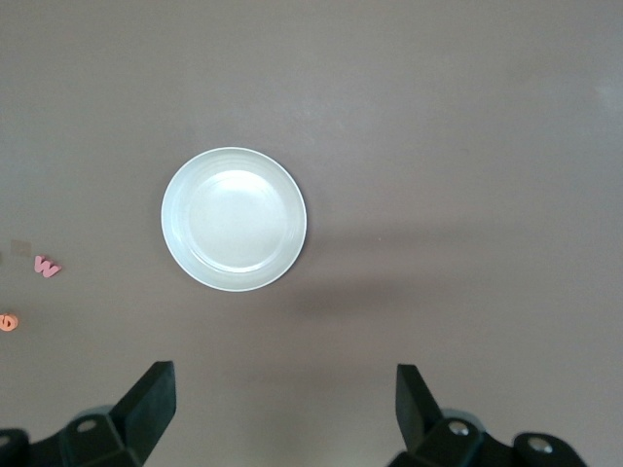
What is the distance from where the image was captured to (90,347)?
57.5 centimetres

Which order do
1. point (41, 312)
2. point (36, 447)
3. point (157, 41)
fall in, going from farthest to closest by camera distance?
point (41, 312)
point (157, 41)
point (36, 447)

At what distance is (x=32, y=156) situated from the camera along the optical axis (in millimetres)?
531

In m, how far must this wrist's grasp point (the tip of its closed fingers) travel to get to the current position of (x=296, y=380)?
0.440

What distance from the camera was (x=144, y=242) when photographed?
0.547 m

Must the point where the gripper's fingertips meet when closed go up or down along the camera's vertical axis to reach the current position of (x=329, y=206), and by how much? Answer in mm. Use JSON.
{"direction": "up", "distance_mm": 100}

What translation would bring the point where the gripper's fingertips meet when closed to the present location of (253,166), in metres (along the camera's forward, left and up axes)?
(0.353, 0.072, 0.153)

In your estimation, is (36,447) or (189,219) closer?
(36,447)

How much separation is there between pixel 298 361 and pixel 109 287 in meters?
0.304

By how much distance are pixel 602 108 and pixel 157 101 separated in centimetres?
60.2

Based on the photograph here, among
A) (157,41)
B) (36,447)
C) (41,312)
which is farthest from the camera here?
(41,312)

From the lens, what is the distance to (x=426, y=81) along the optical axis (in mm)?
501

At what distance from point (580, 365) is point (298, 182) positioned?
1.628 feet

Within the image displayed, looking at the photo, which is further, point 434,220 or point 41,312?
point 41,312

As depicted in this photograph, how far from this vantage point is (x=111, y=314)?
566 millimetres

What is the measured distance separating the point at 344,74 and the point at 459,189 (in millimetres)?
223

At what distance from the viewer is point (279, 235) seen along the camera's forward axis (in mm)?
534

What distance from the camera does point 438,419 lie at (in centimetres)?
11.3

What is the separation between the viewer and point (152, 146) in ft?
1.721

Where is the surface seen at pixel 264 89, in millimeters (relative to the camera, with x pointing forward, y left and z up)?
(509, 67, 197)

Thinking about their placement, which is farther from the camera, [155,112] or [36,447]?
[155,112]

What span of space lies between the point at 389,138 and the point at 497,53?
0.177 metres

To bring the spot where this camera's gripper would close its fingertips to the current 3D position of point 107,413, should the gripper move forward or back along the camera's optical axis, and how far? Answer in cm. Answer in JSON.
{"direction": "back", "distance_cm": 5.1}

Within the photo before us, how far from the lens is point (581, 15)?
0.483m

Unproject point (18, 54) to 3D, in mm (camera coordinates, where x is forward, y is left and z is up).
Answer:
(510, 404, 246)

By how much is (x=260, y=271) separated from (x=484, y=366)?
0.362m

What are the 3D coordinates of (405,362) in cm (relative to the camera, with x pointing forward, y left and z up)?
(56.1, -13.7, -19.1)
